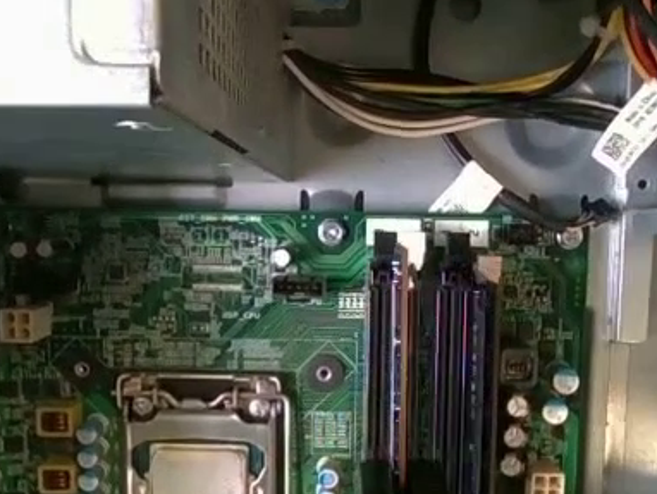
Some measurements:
Operator: What's the distance to the spot at (19, 321) from the camera position? Tell me briefly.
Robot: Close to 20.0 cm.
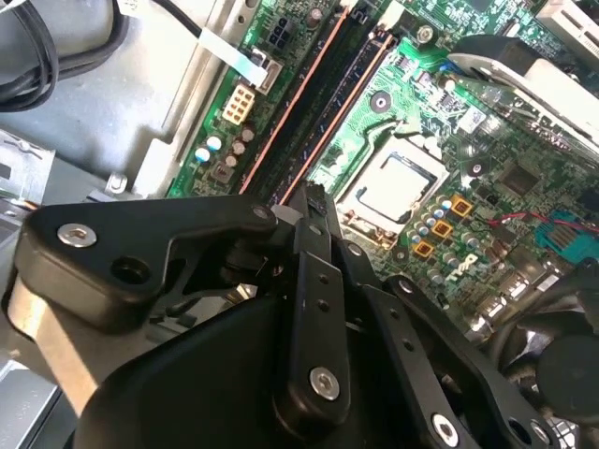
Operator: What's the distance to the spot at (344, 393) from the camera position? Tell me briefly.
Robot: Close to 6.3 cm.
